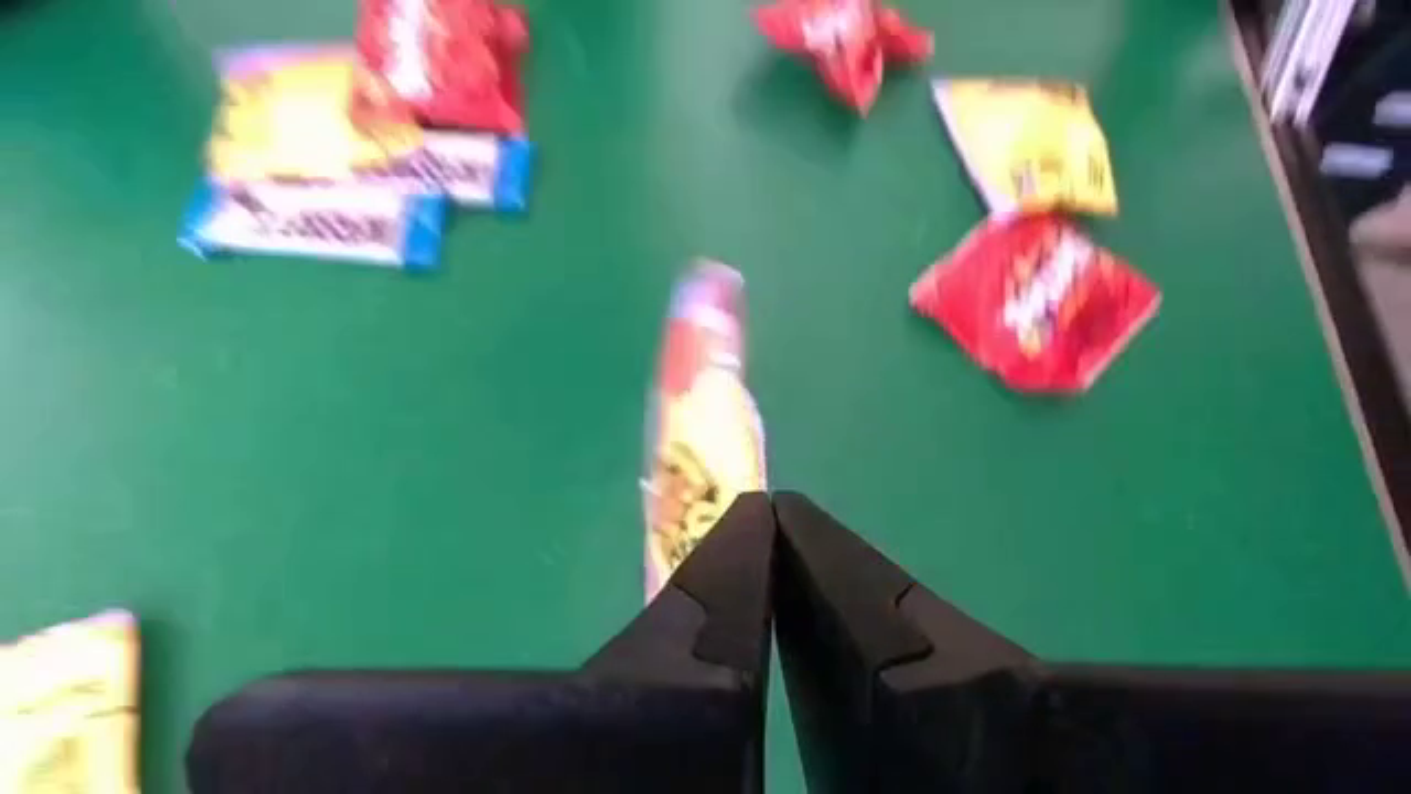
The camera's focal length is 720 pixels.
If the yellow packet at <1021, 124> were nudged toward the picture's centre line, which way would it travel, left or right?
Left.

If this photo were rotated 180 degrees, which would then sit nearer the bottom edge, the red packet at <1037, 298> or the yellow packet at <1021, 124>?
The yellow packet.

